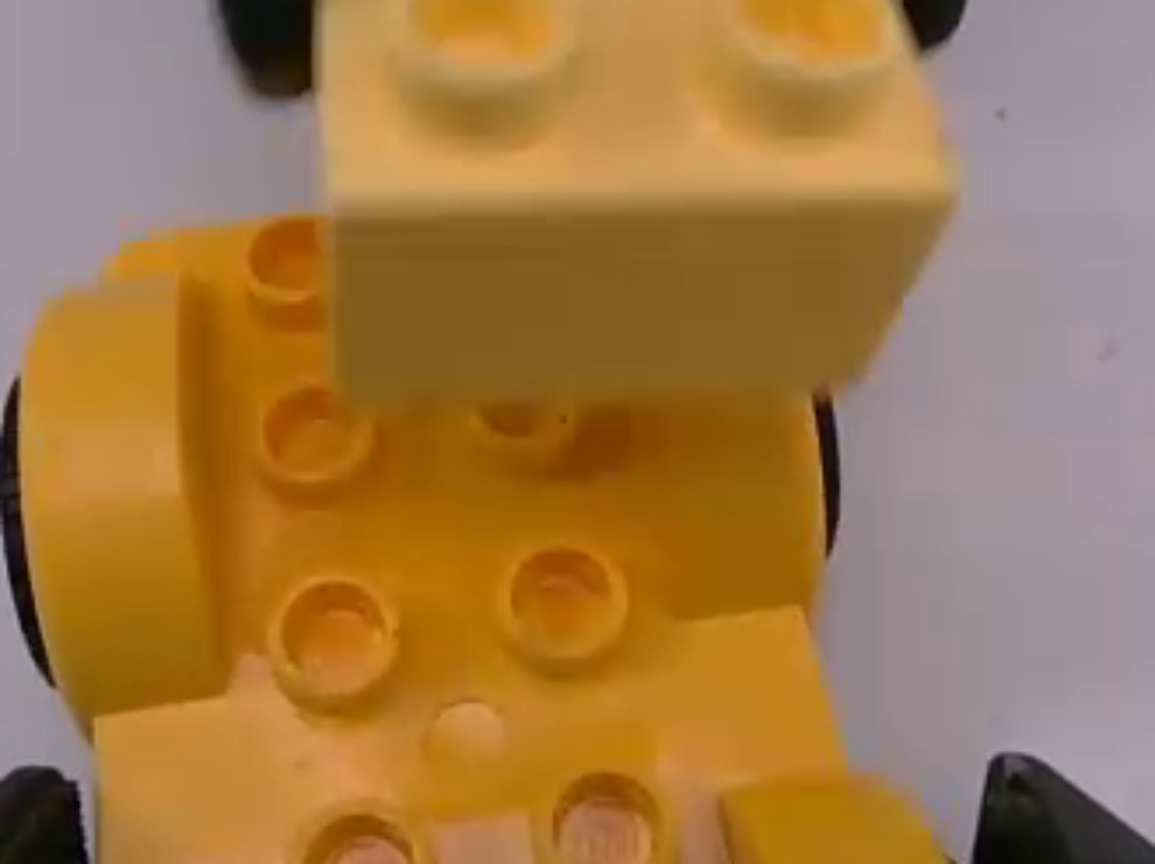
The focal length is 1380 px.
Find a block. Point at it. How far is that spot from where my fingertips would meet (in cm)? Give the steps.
Where the fingertips would meet: at (525, 844), depth ≈ 9.5 cm
Block: at (638, 159), depth ≈ 6.6 cm
Ahead = object depth - fingertip depth = 6.6 - 9.5 = -2.9 cm
Right of the fingertips ≈ 0.5 cm
Down from the fingertips ≈ -4.4 cm
Distance = sqrt(ahead^2 + right^2 + down^2) = sqrt((-2.9)^2 + 0.5^2 + (-4.4)^2) = 5.3 cm
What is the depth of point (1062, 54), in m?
0.15
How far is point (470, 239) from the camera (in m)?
0.07
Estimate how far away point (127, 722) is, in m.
0.09
